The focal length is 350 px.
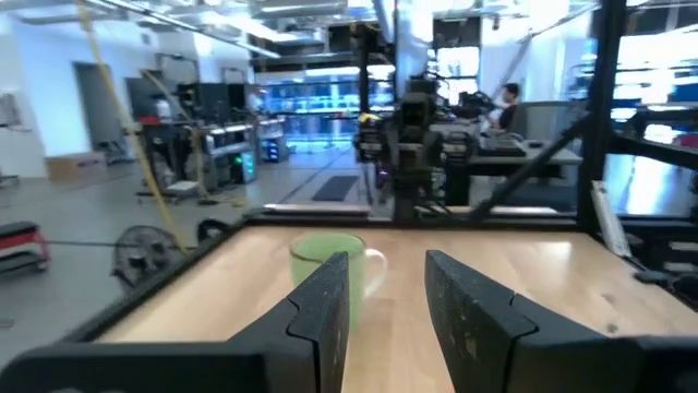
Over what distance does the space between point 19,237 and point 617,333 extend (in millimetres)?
3610

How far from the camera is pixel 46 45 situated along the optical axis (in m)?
5.52

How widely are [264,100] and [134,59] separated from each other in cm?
200.3

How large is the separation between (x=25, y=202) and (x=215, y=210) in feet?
9.60

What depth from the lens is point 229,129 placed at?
16.397ft

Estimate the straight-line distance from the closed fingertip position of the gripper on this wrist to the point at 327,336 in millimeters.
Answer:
46

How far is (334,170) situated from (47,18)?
4971 mm

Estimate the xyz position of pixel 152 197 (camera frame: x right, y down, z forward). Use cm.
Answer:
(-280.7, -4.8, 493.0)

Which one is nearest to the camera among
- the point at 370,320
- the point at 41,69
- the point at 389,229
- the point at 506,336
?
the point at 506,336

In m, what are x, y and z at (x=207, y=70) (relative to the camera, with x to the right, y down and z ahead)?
(-2.323, -2.093, 5.657)

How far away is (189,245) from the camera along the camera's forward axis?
126.84 inches

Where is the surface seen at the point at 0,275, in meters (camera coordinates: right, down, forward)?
(-2.698, 0.576, 2.689)

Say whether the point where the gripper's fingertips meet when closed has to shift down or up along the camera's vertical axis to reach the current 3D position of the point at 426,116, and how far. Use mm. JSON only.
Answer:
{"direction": "up", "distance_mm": 157}

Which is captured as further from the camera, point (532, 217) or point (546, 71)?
point (546, 71)

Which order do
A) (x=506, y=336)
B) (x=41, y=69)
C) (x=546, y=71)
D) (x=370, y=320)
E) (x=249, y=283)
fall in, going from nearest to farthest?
(x=506, y=336) < (x=370, y=320) < (x=249, y=283) < (x=546, y=71) < (x=41, y=69)

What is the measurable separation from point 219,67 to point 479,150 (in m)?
5.47

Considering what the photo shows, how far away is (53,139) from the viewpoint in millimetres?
5696

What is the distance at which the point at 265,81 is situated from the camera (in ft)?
18.40

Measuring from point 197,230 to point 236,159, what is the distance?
4932 mm

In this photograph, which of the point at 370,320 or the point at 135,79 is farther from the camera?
the point at 135,79

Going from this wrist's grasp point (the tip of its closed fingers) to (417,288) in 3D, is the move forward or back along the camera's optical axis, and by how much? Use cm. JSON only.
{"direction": "forward", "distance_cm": 40.8}

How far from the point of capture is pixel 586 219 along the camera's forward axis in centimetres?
69.8

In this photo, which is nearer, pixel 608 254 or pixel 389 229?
pixel 608 254

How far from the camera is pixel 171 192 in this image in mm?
4843

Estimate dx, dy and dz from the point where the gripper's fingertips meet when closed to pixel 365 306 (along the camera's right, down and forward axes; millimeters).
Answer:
(9, 124, 368)

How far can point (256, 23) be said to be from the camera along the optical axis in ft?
17.89

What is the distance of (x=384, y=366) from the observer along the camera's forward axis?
36.4 cm
